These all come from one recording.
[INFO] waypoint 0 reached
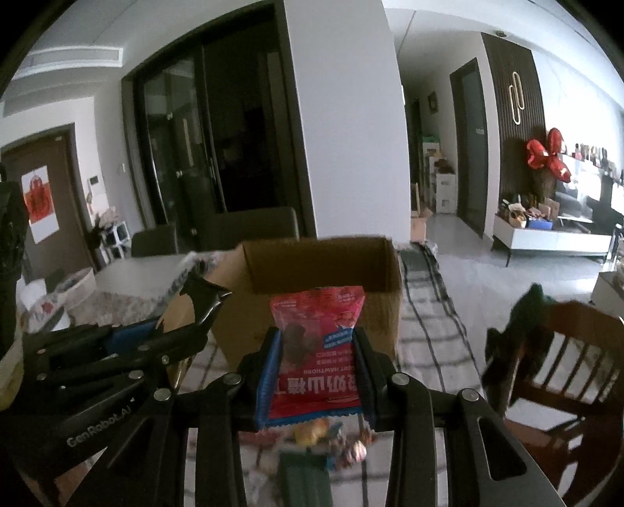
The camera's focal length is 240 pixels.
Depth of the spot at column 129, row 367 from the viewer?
That's 7.2cm.

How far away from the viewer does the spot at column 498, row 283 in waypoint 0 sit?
151.7cm.

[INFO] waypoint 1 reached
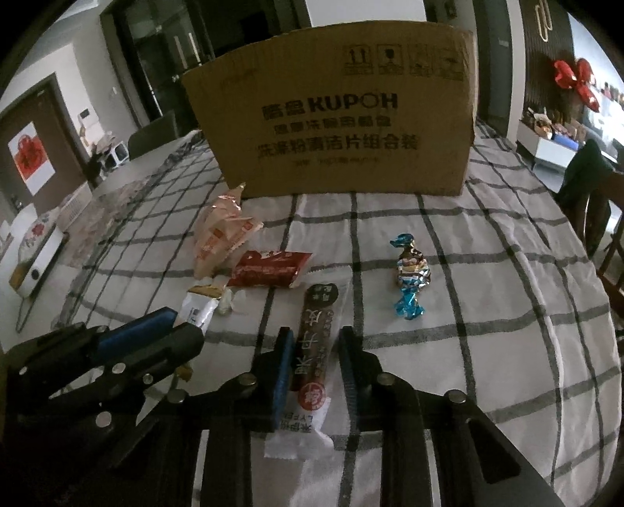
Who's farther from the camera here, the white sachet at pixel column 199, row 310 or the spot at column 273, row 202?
The spot at column 273, row 202, I'd say.

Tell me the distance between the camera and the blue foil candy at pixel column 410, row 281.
It's roughly 12.9cm from the lens.

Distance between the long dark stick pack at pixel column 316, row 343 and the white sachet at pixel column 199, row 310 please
Best guess: 6.5cm.

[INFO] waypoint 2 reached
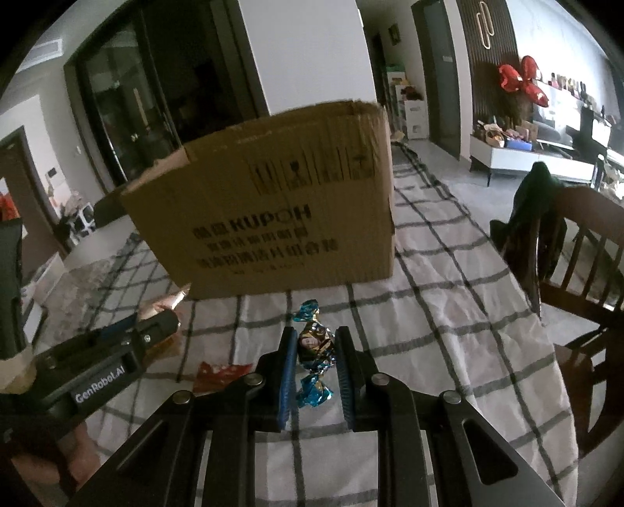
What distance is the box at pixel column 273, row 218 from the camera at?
It's 17.6cm away.

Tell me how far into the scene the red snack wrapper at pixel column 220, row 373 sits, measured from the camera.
Somewhere near 16.6cm.

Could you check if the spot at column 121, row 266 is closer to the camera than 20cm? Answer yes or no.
No.

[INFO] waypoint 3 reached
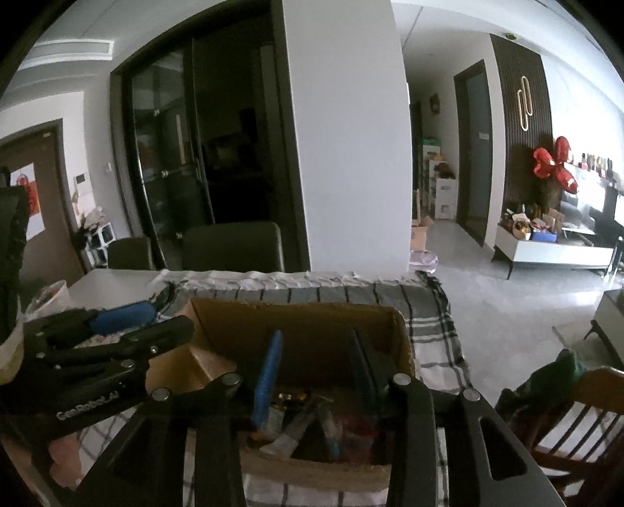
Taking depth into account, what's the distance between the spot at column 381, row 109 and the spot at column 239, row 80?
They're about 92.8cm apart.

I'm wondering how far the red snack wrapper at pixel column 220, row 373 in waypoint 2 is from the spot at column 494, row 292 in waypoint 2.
About 24.8cm apart.

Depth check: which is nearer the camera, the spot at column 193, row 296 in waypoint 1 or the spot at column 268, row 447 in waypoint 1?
Should be the spot at column 268, row 447 in waypoint 1.

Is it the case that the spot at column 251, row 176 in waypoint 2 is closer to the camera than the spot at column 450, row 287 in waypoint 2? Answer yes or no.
Yes.

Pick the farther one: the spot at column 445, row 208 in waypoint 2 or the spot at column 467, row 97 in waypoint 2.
The spot at column 467, row 97 in waypoint 2.

